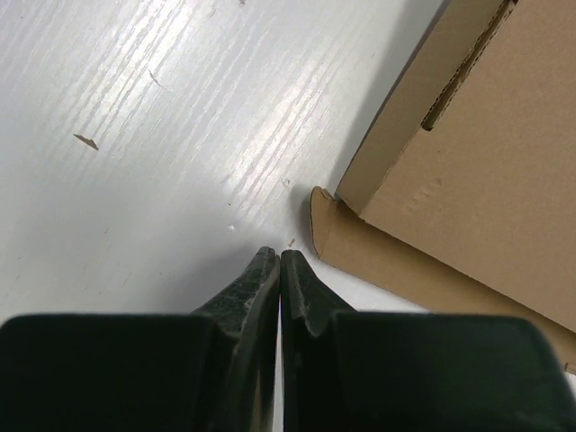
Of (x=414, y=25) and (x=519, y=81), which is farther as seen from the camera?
(x=414, y=25)

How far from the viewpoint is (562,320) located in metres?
0.164

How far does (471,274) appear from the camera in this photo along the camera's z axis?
0.491 ft

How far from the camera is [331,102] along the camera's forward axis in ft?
0.519

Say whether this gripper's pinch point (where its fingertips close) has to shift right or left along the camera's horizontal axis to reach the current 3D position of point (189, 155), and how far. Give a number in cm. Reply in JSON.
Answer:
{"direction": "left", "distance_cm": 3.7}

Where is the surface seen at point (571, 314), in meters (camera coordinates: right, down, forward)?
(0.134, 0.047, 0.163)

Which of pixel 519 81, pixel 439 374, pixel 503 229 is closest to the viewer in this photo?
pixel 439 374

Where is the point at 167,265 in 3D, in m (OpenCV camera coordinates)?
(-0.050, 0.022, 0.149)

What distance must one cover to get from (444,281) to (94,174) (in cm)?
16.7

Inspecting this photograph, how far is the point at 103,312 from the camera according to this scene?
0.145m

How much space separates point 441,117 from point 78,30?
13.6cm

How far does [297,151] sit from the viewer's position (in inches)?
6.19

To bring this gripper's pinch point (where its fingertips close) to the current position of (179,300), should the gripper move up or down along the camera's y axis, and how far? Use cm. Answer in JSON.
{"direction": "down", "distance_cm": 1.9}

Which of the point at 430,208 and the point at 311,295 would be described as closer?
the point at 311,295

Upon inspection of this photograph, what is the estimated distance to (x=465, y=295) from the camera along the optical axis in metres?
0.179

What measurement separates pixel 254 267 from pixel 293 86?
0.083 meters

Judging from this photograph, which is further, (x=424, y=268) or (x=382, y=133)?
(x=424, y=268)

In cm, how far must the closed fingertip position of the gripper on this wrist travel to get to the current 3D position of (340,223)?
3.2

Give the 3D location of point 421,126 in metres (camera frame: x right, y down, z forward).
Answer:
(0.049, -0.031, 0.126)

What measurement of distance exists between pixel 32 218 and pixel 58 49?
2.51 inches

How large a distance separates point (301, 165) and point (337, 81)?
0.133 feet

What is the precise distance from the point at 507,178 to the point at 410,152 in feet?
0.138

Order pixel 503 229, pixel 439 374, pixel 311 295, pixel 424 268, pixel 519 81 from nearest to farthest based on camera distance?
pixel 439 374, pixel 311 295, pixel 519 81, pixel 503 229, pixel 424 268

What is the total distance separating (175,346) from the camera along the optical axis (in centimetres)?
3.2

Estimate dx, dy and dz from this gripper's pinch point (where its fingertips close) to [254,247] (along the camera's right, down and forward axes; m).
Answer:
(-0.012, -0.003, 0.009)

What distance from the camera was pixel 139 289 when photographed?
0.148 meters

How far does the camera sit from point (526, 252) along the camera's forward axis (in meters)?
0.149
